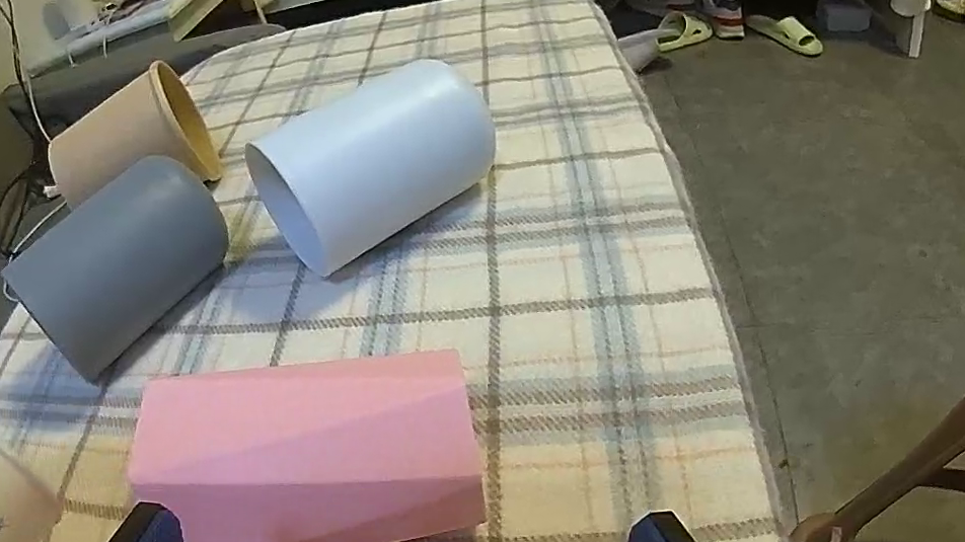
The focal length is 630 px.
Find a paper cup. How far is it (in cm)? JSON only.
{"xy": [370, 162], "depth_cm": 25.4}
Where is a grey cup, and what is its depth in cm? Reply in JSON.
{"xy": [140, 244], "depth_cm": 26.3}
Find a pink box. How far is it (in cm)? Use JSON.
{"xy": [281, 464], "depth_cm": 16.1}
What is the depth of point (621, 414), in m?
0.20
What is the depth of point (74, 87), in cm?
88.1
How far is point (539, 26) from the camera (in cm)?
43.5
